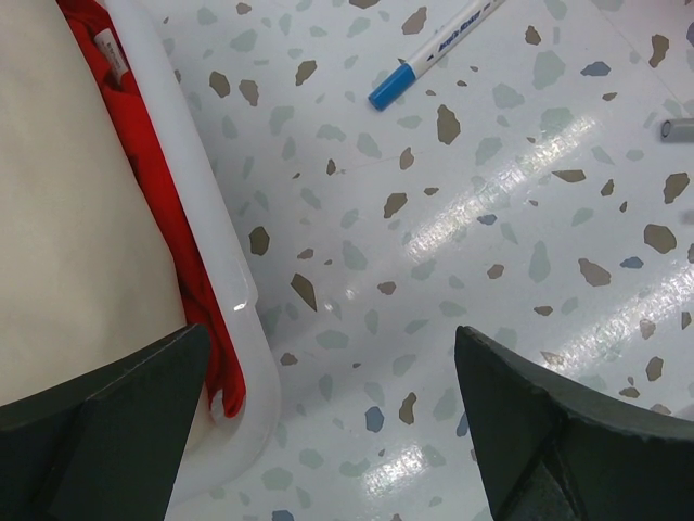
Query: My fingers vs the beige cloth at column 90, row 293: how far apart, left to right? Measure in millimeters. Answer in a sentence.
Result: The sideways correction needed to align the end effector with the beige cloth at column 90, row 293 is 91 millimeters left.
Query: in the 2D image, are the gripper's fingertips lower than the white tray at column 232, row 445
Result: No.
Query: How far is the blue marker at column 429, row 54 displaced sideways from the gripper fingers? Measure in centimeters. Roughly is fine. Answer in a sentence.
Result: Lining my fingers up with the blue marker at column 429, row 54 takes a sideways move of 6 centimeters right.
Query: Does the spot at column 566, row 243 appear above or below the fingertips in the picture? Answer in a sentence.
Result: In the picture, the spot at column 566, row 243 is above the fingertips.
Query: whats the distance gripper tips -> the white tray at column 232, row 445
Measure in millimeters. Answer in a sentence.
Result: Measured at the fingertips, my distance to the white tray at column 232, row 445 is 66 millimeters.
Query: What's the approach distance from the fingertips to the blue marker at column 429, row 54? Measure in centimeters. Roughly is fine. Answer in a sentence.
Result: Measured along the approach axis, the fingertips are short of the blue marker at column 429, row 54 by 19 centimeters.
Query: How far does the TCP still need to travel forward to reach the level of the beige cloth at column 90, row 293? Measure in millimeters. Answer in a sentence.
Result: The fingertips would draw level with the beige cloth at column 90, row 293 after a forward move of 17 millimeters.
